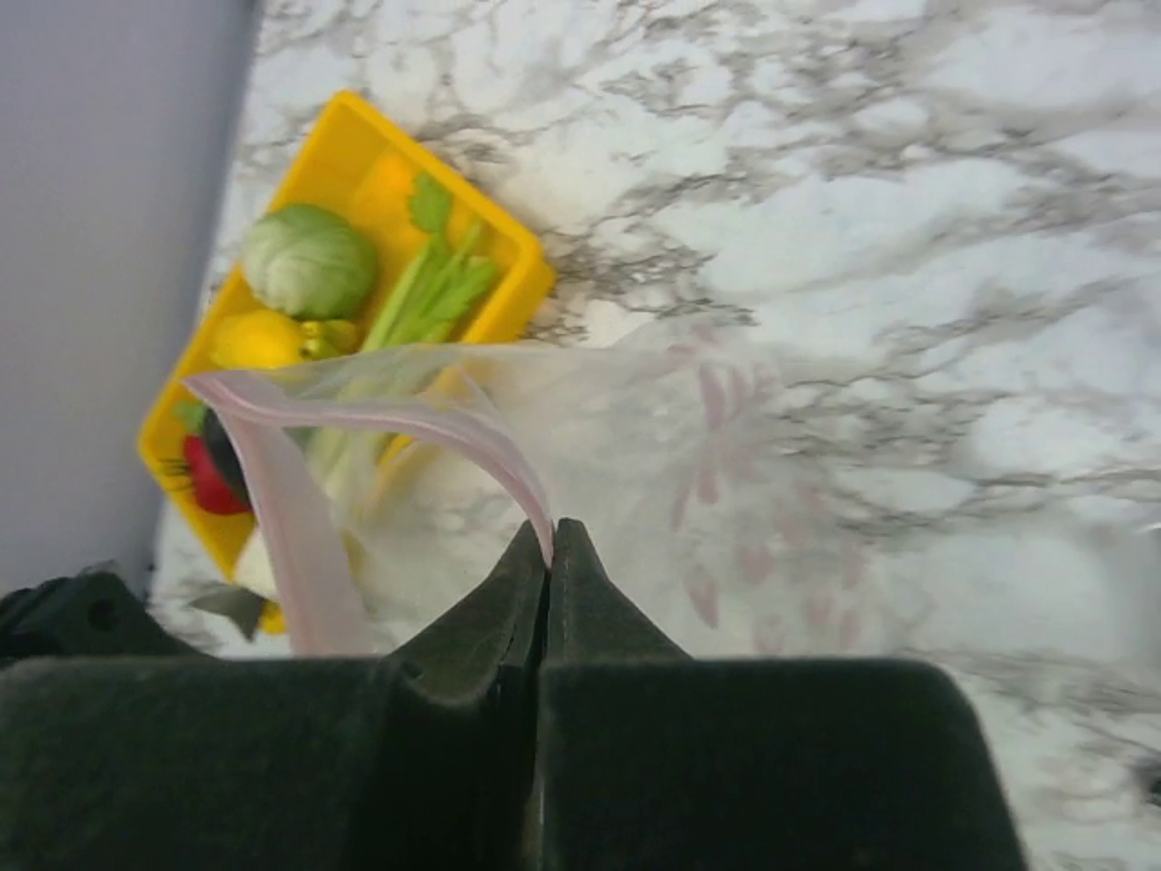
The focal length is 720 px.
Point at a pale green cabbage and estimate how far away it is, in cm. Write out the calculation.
Pixel: (309, 264)
Opposite edges: (283, 313), (333, 214)
Size in pixels = sqrt((333 - 283)**2 + (313 - 214)**2) = 111 px
Physical size ~ 8.7 cm
Distance = focal length * physical size / size in pixels = 720 * 8.7 / 111 = 56.4 cm
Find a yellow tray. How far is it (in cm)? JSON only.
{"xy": [356, 167], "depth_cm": 60.5}
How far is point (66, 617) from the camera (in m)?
0.159
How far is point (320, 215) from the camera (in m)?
0.554
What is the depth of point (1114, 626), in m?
0.373
